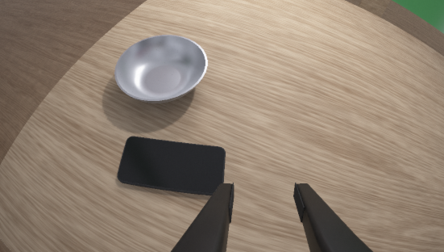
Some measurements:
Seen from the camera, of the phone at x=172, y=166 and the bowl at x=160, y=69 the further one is the bowl.
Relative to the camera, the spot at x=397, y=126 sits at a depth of 36.6 centimeters.
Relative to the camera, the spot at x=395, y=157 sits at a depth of 32.8 centimeters.
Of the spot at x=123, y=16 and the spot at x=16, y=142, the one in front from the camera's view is the spot at x=16, y=142.
